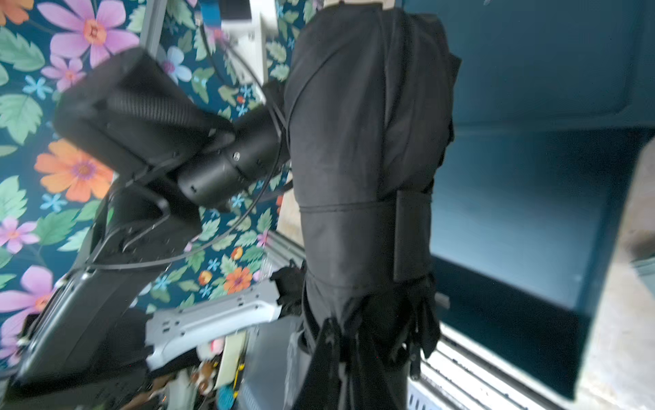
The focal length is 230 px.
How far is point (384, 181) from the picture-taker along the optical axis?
8.7 cm

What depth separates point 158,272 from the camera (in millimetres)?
233

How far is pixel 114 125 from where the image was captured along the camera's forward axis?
148 mm

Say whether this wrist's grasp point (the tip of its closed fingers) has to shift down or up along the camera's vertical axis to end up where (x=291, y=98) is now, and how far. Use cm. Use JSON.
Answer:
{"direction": "up", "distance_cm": 9.0}

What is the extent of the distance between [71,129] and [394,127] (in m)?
0.19

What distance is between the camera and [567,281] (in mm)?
279

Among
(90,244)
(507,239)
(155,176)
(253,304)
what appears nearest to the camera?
(155,176)

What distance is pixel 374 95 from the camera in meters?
0.08

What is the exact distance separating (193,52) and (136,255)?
22.24 inches

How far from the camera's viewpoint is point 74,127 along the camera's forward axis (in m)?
0.14

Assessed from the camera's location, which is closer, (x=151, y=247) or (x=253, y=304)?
(x=151, y=247)

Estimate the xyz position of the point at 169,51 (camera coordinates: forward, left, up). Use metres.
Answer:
(0.541, 0.394, 0.328)

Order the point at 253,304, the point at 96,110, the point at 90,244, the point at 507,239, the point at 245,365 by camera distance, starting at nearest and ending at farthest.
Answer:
1. the point at 96,110
2. the point at 90,244
3. the point at 507,239
4. the point at 253,304
5. the point at 245,365

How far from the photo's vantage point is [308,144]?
0.301ft

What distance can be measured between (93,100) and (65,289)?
0.600 ft

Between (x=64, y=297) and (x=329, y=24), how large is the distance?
308mm

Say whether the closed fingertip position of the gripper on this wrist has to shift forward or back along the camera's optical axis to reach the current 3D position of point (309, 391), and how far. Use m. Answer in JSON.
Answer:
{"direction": "back", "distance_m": 0.035}

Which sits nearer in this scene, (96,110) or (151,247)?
(96,110)

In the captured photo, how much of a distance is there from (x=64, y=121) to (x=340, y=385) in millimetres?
202

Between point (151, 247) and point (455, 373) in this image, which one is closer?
point (151, 247)

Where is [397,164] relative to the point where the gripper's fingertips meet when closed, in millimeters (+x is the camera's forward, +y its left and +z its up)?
(-8, -23, 63)

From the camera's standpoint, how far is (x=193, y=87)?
0.59 meters

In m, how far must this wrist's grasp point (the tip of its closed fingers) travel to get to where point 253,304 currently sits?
0.36

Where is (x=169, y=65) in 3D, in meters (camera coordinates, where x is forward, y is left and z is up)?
(0.546, 0.398, 0.300)

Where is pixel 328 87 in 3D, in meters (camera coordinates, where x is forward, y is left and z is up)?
(0.086, 0.003, 0.039)

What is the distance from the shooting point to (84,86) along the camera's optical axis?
0.14 meters

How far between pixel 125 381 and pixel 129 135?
12.37 inches
